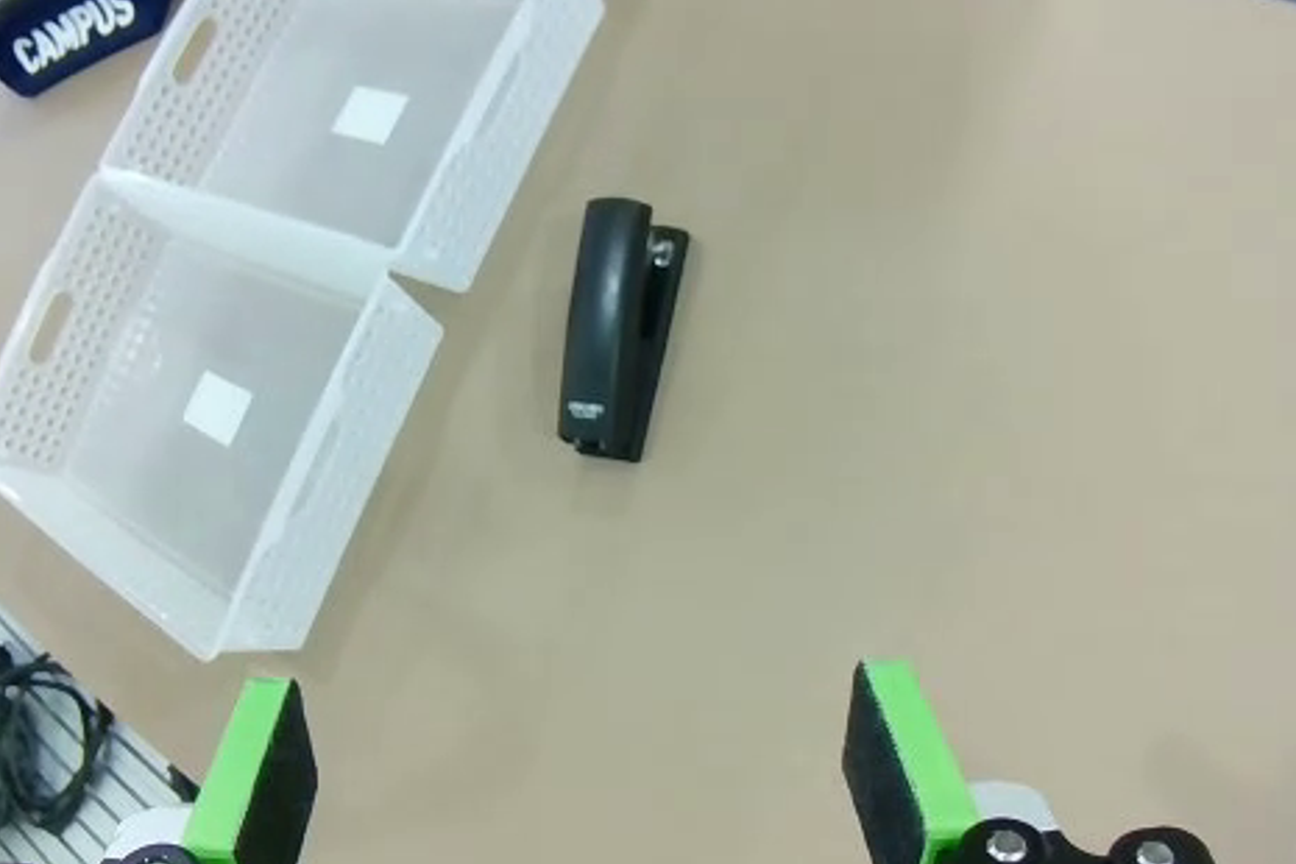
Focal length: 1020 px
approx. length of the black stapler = 11.6 centimeters
